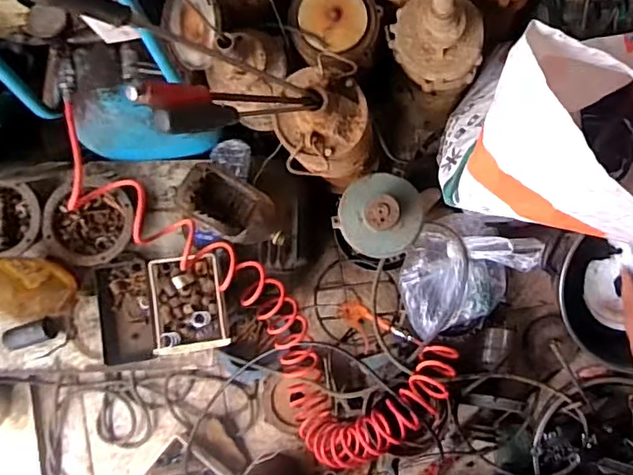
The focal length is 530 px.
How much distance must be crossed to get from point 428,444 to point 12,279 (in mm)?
750

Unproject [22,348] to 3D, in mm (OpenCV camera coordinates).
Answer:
(-484, 192, 1050)

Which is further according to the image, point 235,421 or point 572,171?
point 235,421

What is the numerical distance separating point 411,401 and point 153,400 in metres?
0.597

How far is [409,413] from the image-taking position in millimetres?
978

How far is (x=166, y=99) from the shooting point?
24.04 inches

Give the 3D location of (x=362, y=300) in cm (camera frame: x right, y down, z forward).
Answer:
(11.7, 14.7, 124.4)

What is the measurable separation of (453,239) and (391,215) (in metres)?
0.198

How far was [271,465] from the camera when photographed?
1.151 metres

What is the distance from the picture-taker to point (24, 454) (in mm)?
1319

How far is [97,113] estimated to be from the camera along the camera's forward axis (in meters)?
0.965

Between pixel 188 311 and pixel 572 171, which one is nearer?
pixel 572 171

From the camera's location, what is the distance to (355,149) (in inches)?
34.50

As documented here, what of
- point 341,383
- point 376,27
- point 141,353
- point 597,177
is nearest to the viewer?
point 597,177

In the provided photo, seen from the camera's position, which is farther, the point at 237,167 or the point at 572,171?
the point at 237,167

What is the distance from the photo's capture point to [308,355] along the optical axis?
111.8 centimetres

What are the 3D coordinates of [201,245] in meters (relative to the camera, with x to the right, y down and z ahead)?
(-0.194, 0.016, 1.045)

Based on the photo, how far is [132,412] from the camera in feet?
4.175

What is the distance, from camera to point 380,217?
85.3 centimetres

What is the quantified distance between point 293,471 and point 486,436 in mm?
413

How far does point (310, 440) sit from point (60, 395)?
0.570m

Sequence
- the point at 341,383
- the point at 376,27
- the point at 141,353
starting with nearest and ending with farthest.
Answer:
the point at 376,27
the point at 141,353
the point at 341,383

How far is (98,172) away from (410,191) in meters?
0.589
